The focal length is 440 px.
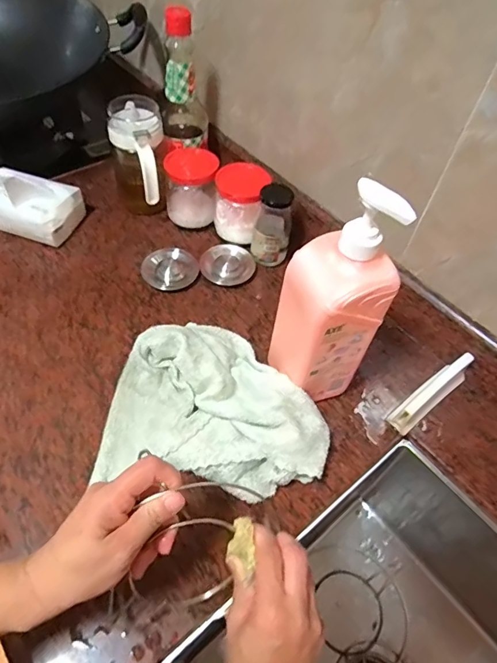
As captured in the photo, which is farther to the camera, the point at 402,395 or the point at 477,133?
the point at 402,395

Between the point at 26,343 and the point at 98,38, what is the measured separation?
1.836 feet

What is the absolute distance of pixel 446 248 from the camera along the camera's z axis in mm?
540

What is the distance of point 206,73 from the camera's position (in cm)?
73.7

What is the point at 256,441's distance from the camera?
0.474m

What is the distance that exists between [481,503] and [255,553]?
0.985ft

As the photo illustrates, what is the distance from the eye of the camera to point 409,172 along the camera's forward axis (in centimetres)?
53.2

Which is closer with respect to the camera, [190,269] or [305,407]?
[305,407]

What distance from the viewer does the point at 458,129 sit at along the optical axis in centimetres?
46.0

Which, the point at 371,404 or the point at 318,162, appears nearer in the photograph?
the point at 371,404

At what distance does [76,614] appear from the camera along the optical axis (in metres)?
0.403

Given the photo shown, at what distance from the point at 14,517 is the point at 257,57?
0.665m

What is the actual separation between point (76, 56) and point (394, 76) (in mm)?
583

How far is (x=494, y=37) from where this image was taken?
0.395 m

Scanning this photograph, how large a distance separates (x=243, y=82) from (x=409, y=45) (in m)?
0.296

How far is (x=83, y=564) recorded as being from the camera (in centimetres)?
29.6

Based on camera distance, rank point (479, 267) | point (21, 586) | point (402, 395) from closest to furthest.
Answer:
point (21, 586), point (479, 267), point (402, 395)

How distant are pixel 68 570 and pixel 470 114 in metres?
0.534

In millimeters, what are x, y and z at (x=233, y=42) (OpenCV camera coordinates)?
(-23, -431, 654)

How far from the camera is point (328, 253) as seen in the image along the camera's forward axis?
1.359 feet

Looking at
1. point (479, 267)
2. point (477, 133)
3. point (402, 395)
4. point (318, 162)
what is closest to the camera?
point (477, 133)

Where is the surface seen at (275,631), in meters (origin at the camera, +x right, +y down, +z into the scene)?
(0.019, 0.212, 0.310)

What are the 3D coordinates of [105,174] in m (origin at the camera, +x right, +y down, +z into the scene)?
(-0.266, -0.293, 0.816)
